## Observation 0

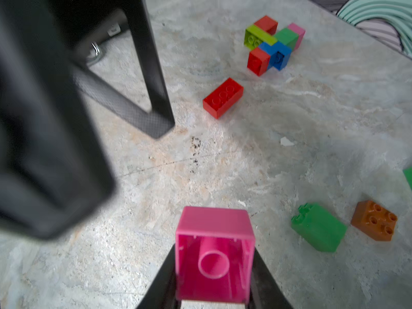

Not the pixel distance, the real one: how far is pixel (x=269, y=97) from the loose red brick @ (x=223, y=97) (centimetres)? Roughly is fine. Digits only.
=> 9
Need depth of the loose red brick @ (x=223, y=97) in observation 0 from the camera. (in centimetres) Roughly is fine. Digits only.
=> 28
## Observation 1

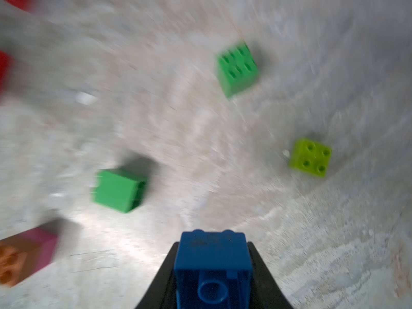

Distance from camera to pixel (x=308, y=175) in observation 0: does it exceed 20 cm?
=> Yes
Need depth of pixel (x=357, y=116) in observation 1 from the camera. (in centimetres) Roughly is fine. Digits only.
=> 20
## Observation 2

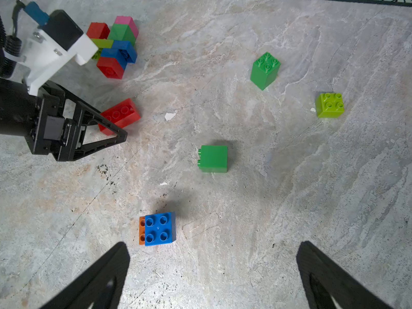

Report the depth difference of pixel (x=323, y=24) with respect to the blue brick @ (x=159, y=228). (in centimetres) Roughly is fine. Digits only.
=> 14
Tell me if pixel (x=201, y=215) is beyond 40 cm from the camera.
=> No
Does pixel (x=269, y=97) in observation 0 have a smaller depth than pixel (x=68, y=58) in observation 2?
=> No
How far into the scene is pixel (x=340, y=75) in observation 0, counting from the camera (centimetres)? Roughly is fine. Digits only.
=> 33
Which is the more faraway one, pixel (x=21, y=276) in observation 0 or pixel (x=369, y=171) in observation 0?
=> pixel (x=369, y=171) in observation 0
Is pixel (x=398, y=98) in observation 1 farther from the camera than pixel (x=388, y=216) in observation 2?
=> No
